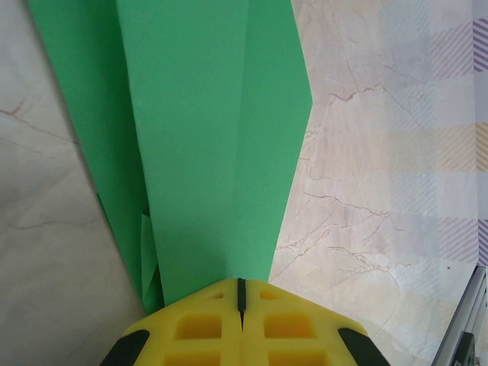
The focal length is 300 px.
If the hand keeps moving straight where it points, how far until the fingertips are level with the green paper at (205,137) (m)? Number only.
0.016

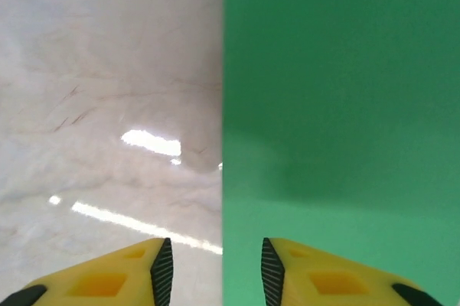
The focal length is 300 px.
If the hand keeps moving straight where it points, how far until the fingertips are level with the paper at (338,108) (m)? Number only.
0.020

